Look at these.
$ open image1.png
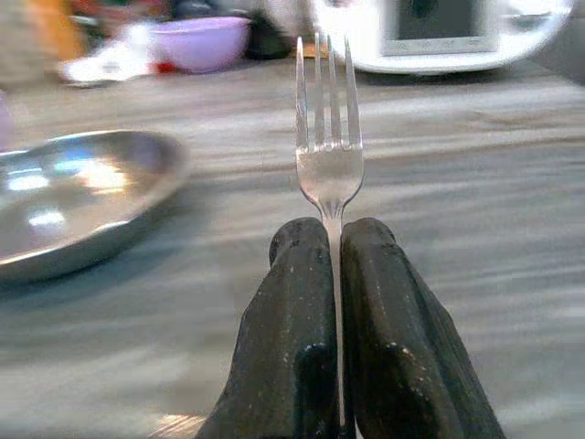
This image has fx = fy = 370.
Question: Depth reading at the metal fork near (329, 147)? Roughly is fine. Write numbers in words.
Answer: five inches

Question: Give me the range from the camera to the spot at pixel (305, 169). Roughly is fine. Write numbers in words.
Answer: five inches

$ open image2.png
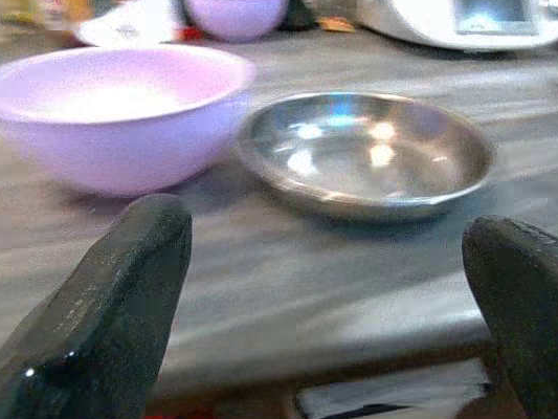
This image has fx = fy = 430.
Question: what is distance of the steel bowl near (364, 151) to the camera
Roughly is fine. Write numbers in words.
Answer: twelve inches

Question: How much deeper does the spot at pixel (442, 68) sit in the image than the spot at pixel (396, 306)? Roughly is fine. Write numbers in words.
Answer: thirteen inches

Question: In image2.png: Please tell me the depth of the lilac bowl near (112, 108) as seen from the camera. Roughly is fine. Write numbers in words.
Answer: twelve inches

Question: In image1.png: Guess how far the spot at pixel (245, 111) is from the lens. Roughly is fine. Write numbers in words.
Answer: sixteen inches

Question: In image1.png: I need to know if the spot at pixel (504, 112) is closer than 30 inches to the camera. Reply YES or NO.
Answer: YES

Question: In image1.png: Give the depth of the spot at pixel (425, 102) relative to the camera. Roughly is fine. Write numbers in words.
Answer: fifteen inches

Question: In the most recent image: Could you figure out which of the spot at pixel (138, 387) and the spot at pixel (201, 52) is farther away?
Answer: the spot at pixel (201, 52)

